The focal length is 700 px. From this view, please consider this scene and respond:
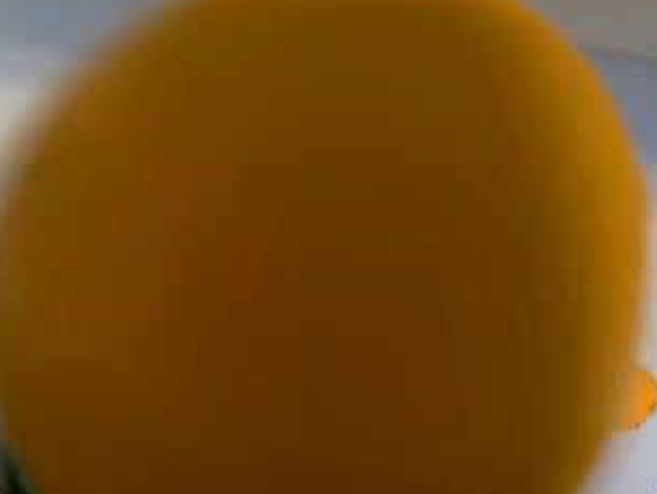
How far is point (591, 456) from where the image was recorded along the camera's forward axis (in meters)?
0.169

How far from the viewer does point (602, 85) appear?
0.772 ft

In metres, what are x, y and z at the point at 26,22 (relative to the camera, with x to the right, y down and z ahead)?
(-0.107, -0.080, 0.245)

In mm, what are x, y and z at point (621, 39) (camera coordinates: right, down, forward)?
(95, -67, 237)

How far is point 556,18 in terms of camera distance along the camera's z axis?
235mm

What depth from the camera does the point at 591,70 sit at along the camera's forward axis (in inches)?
9.38

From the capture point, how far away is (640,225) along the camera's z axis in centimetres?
20.6

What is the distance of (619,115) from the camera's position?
229mm

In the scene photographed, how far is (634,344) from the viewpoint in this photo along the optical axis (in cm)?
18.5

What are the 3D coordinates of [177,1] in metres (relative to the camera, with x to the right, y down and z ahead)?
(-0.054, -0.087, 0.249)

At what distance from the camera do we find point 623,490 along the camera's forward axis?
165 millimetres

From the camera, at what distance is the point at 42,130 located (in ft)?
0.703
